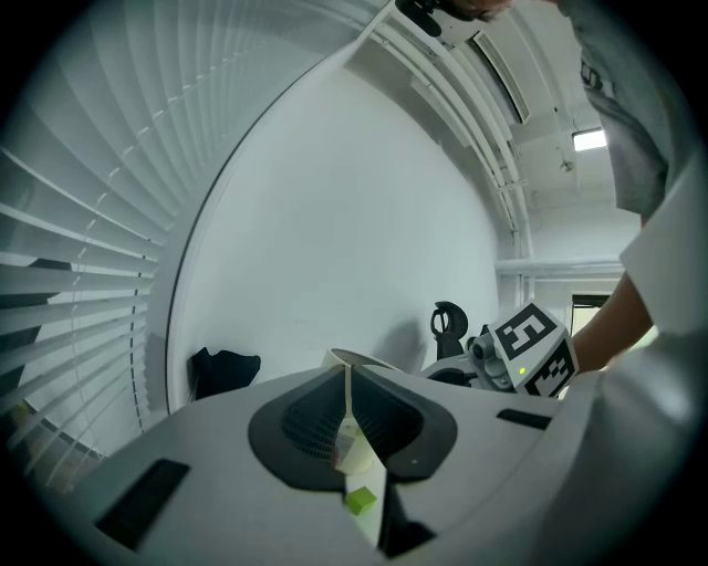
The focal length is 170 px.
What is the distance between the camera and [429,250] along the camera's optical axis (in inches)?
42.14

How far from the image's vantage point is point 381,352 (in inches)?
32.53

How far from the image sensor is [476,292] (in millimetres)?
1554

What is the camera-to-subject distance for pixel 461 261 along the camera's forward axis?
1.36 metres

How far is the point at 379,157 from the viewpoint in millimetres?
856

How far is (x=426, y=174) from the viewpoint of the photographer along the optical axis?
3.662 ft

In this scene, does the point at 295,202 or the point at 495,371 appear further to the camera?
the point at 295,202

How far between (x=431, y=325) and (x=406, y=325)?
0.15 m

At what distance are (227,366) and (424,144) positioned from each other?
196.0cm

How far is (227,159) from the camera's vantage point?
22.4cm

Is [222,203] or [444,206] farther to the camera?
[444,206]

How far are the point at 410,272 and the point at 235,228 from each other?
0.90m

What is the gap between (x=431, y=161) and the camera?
3.898 ft

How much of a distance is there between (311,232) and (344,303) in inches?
12.88

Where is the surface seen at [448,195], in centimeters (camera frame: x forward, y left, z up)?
(129.5, -89.9, 80.4)

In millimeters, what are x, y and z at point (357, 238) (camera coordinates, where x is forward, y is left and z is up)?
(758, -34, 207)

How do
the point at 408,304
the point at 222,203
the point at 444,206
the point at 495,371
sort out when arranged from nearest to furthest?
1. the point at 495,371
2. the point at 222,203
3. the point at 408,304
4. the point at 444,206
